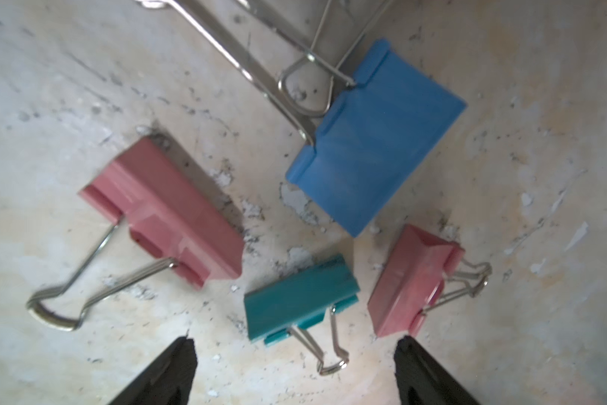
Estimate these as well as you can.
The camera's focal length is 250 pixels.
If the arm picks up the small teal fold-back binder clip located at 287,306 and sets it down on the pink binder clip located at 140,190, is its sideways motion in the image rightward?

no

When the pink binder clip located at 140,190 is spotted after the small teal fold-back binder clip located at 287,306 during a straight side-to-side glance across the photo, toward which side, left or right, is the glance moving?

left

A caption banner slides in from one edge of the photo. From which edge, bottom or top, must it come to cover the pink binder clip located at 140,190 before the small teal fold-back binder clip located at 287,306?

top

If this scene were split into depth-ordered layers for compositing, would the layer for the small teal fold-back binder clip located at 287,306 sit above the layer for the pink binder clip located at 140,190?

no

